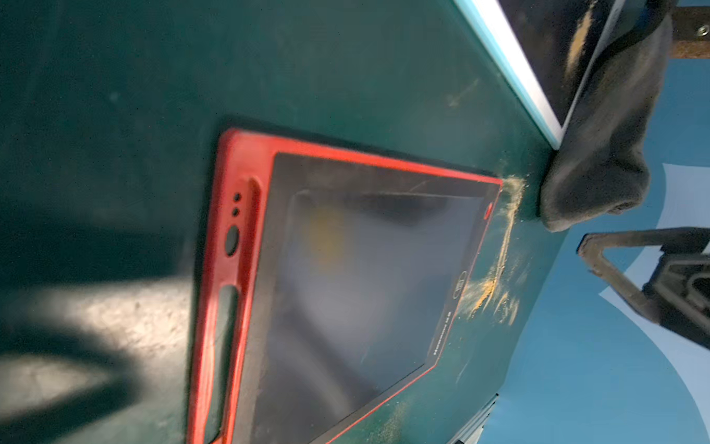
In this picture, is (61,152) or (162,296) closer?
(61,152)

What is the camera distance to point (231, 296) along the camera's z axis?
10.1cm

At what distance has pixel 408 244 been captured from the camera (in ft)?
0.598

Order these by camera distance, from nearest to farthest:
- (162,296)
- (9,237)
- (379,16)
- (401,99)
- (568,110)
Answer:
(9,237) < (162,296) < (379,16) < (401,99) < (568,110)

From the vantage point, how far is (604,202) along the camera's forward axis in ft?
1.104

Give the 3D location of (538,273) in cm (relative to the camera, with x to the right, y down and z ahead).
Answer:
(25.8, 7.3, 54.8)

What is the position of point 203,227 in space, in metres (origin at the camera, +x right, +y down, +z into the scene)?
(-0.041, 0.001, 0.088)

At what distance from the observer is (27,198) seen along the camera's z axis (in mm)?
57

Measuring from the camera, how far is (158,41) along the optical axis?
0.069 meters

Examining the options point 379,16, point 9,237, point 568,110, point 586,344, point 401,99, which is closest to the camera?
point 9,237

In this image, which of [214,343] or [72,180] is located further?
[214,343]

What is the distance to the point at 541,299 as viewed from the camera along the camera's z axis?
0.661m

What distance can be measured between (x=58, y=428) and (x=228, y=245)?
0.059m

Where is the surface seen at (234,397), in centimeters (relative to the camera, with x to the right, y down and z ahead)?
(-4.3, 5.8, 11.5)

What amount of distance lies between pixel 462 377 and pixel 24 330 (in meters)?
0.420

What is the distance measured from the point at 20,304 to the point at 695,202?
75.7 cm

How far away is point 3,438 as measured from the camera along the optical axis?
0.062 meters

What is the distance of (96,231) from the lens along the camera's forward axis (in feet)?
0.222

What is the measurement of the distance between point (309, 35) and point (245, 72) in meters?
0.022

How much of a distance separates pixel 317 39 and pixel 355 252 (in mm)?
76

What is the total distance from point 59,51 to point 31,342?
0.177 ft

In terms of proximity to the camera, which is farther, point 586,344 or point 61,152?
point 586,344

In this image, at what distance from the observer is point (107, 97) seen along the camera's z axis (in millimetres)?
64
